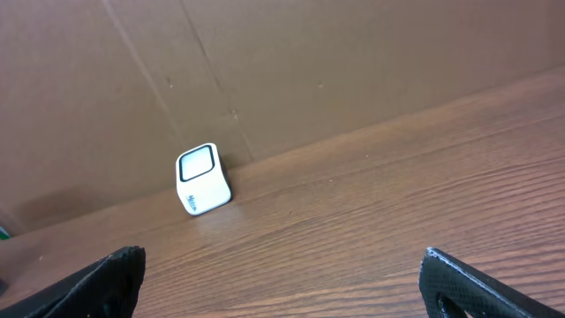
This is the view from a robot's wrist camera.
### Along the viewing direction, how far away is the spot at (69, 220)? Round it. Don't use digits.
Seventy-eight centimetres

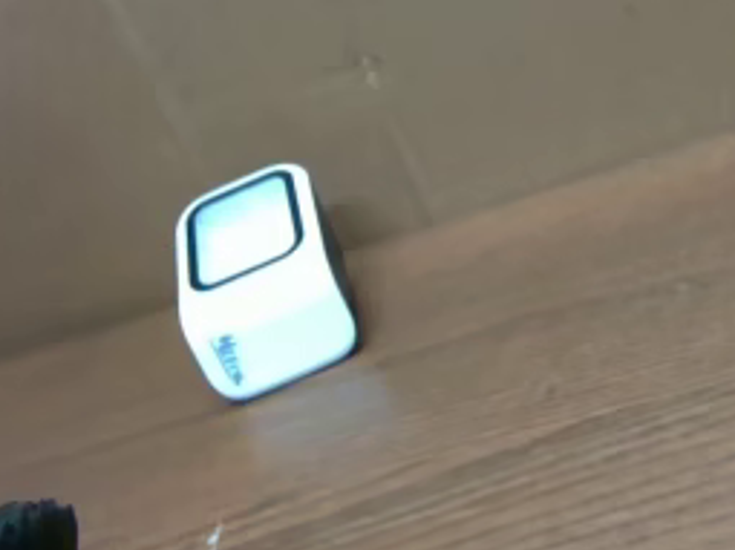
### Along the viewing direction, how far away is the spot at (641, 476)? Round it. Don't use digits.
Thirty-six centimetres

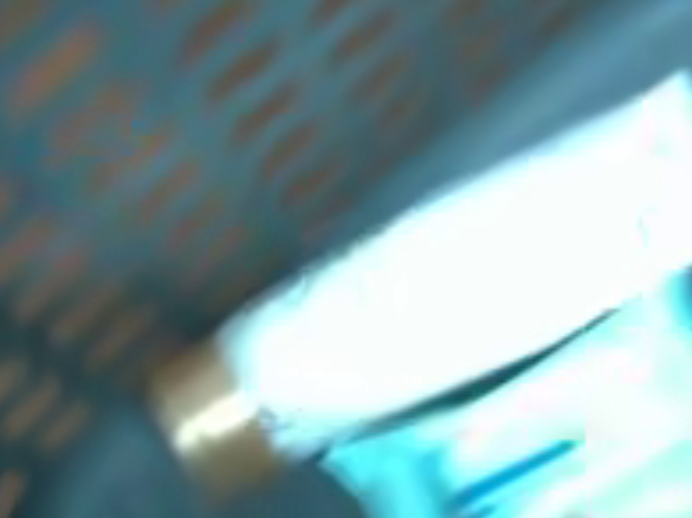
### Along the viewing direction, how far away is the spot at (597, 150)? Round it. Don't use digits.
Forty centimetres

